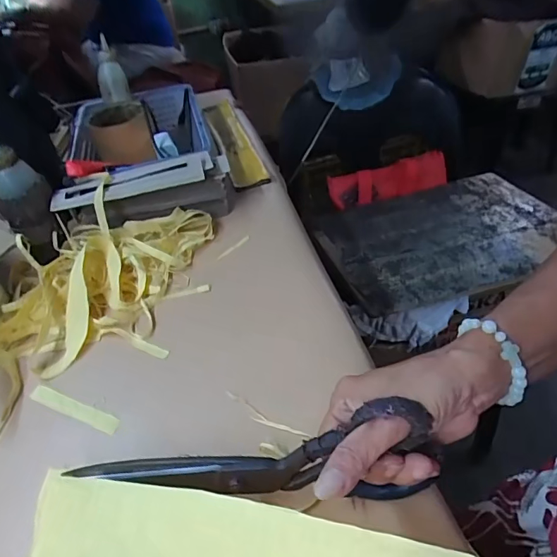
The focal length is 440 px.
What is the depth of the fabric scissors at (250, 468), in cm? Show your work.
Edge pixels: (66, 475), (423, 406)
Physical size across the line of sight ~ 22.2 cm
Size in the image = sqrt((423 - 66)**2 + (475 - 406)**2) = 364 px
Depth = focal length * physical size / size in the image = 440 * 22.2 / 364 = 26.8 cm
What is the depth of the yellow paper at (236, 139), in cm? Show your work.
Edge pixels: (219, 102), (254, 186)
Physical size across the line of sight ~ 13.3 cm
Size in the image = sqrt((254 - 219)**2 + (186 - 102)**2) = 91 px
Depth = focal length * physical size / size in the image = 440 * 13.3 / 91 = 64.3 cm
